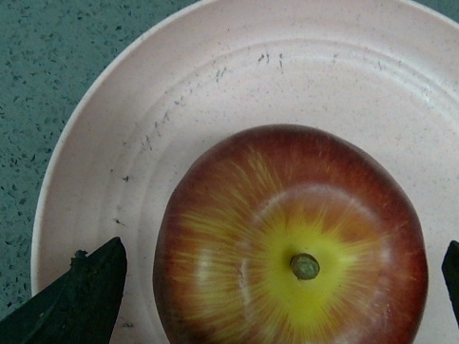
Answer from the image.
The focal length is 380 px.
For the gripper to avoid the plate seen at [354, 62], is the correct image-space direction down or up?
Down.
quick one: in the image, would the plate seen at [354, 62] go down or up to get to the apple?
Down.
Can you confirm whether the plate seen at [354, 62] is to the right of the gripper? Return a boolean.
True
Thinking about the plate seen at [354, 62], would the apple need to go farther away from the camera or closer to the camera to end up in the same spot?
Farther.
